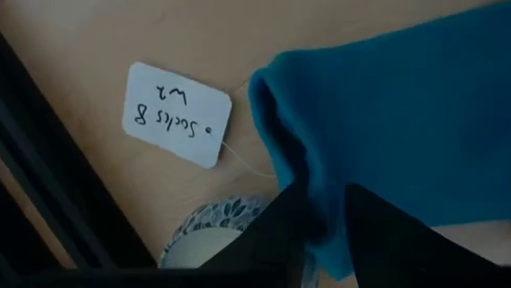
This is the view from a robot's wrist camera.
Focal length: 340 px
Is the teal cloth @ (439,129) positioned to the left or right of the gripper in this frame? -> right
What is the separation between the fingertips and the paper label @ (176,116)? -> 72 mm
